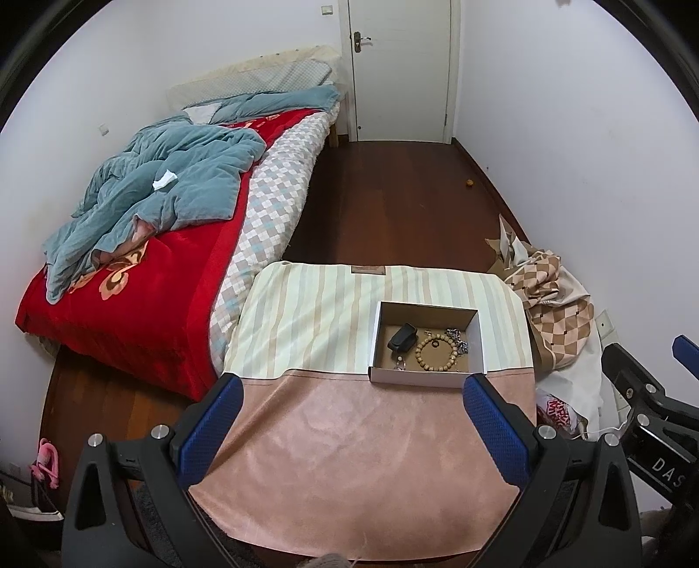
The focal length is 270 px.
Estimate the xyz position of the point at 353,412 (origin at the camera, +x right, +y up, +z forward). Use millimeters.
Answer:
(4, -189, 409)

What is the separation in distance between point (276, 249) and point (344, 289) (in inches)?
9.79

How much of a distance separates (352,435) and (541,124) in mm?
1426

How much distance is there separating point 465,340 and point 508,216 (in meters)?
1.253

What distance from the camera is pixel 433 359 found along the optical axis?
45.5 centimetres

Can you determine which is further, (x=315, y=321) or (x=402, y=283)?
(x=402, y=283)

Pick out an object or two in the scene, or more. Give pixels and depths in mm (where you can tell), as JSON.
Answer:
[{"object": "bed", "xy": [144, 262], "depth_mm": 583}, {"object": "shallow cardboard box", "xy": [426, 378], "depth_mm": 391}, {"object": "cloth-covered table", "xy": [350, 459], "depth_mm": 362}, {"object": "silver chain", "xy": [461, 347]}, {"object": "black pouch", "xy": [402, 339], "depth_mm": 425}, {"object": "wooden bead bracelet", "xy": [437, 352]}]

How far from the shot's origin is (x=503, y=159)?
128.9cm

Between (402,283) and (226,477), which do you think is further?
(402,283)

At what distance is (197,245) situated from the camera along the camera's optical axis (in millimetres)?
598

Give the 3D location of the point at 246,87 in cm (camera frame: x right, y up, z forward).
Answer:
(-85.4, 169.3, 155.9)

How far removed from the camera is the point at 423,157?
6.213ft

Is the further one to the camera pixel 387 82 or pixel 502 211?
pixel 387 82

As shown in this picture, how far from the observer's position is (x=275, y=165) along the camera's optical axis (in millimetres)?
872

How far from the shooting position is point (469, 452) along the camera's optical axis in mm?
350

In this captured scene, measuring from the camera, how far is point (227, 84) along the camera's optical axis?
1.516 metres

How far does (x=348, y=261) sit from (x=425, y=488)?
103.0 centimetres

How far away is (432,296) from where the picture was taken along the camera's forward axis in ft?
1.765
